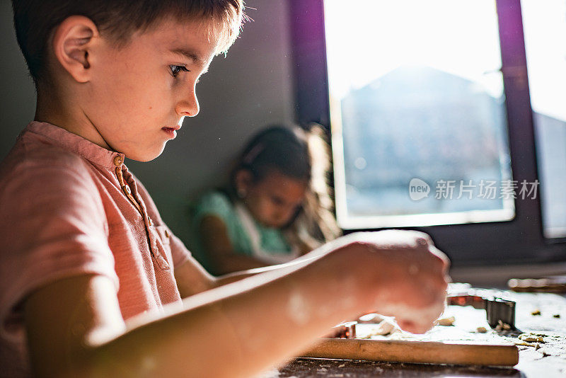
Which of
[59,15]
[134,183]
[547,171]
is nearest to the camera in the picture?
[59,15]

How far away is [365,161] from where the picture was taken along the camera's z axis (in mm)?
1655

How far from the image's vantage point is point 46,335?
0.30m

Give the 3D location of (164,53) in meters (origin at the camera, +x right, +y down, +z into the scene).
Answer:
(-0.12, -0.13, 0.46)

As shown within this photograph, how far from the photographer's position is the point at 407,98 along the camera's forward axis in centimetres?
161

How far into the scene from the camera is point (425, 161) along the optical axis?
1.58 metres

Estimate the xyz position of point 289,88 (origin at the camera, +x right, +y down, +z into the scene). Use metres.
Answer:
(0.02, -0.35, 1.63)

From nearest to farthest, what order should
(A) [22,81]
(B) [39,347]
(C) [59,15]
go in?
(B) [39,347] < (C) [59,15] < (A) [22,81]

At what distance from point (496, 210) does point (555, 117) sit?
0.34m

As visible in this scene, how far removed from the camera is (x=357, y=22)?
153 centimetres

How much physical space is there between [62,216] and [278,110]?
134cm

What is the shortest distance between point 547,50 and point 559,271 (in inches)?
26.9

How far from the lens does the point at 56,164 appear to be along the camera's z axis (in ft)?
1.22

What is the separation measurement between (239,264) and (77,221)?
122 centimetres

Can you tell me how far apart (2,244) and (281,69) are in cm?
135

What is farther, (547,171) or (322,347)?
(547,171)

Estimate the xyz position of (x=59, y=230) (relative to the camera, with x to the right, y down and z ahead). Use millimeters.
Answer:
(-153, 28, 321)

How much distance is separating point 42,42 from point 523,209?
145cm

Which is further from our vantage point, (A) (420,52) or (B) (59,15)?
(A) (420,52)

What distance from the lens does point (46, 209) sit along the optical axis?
329 millimetres

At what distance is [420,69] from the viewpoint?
1576 millimetres

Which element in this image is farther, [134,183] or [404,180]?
[404,180]

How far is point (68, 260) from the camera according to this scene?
31 cm
